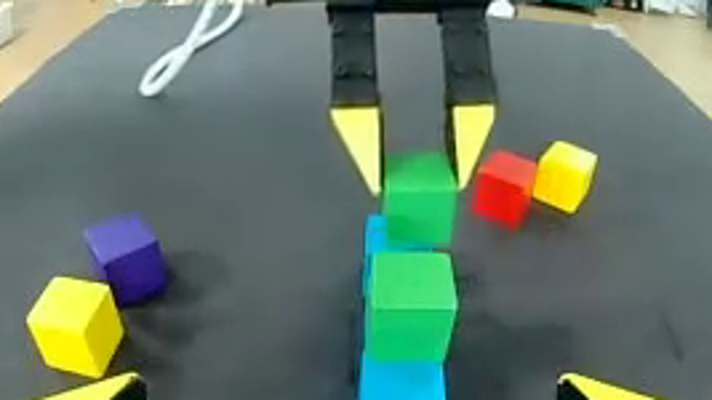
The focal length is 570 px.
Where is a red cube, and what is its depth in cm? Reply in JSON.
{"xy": [505, 177], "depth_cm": 32.2}
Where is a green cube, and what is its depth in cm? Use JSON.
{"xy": [412, 292], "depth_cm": 19.2}
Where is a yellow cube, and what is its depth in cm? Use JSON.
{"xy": [73, 318], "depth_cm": 20.3}
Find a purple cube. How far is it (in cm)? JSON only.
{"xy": [121, 244], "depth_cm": 24.7}
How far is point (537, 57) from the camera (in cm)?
57.7
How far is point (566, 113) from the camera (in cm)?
46.6
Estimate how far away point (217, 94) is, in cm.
45.6
